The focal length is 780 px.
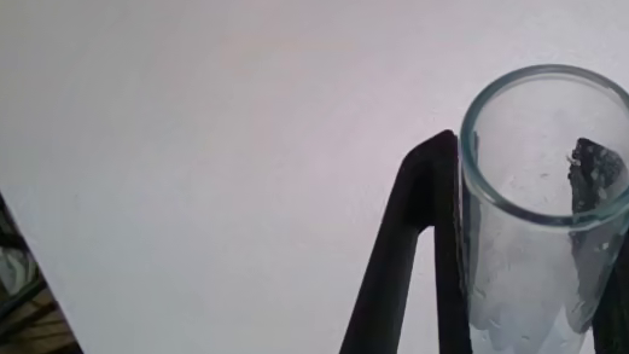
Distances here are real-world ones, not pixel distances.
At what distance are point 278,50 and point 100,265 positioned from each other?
18.3 centimetres

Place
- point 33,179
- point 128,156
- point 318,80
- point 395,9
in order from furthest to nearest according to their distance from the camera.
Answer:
1. point 33,179
2. point 128,156
3. point 318,80
4. point 395,9

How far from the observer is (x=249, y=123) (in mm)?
355

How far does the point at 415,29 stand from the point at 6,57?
0.935 feet

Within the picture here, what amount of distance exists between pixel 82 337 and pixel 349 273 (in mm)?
215

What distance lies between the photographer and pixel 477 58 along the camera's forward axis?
27.2cm

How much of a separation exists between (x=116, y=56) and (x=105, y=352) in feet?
0.55

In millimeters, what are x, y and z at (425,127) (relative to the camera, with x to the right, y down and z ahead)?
(43, -19, 291)

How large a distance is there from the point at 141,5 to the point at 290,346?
17.6cm

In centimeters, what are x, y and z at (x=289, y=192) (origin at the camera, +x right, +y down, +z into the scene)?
(-0.9, 0.7, 34.6)

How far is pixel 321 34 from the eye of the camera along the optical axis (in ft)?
1.05

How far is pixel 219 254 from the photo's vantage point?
0.38 meters

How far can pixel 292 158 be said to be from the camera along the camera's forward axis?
1.119 feet

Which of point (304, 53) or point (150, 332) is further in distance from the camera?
point (150, 332)

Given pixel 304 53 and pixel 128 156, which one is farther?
pixel 128 156

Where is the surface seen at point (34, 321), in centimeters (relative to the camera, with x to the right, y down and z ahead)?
(-64.0, 34.1, 196.1)

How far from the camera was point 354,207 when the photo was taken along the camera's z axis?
0.32 m

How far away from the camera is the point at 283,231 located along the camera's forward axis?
35.2 centimetres

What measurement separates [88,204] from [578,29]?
298 millimetres

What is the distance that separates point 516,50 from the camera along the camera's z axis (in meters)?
0.26

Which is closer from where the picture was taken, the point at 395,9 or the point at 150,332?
the point at 395,9

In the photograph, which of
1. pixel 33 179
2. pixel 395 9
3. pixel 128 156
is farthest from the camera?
pixel 33 179

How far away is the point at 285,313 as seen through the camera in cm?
36.0
